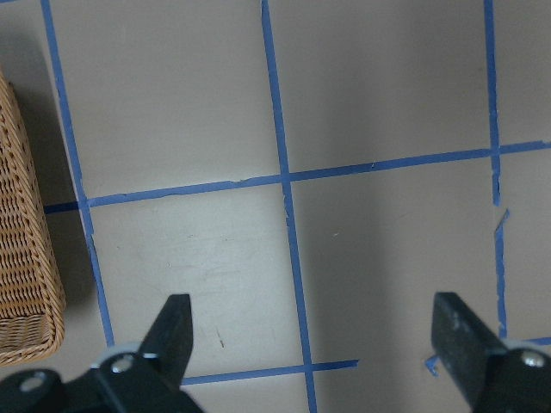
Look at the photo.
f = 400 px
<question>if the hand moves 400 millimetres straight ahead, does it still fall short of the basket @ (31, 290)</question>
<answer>Nope.</answer>
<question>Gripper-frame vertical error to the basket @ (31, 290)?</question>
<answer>122 millimetres down.</answer>
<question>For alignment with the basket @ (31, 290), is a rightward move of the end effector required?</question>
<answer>Nope.</answer>
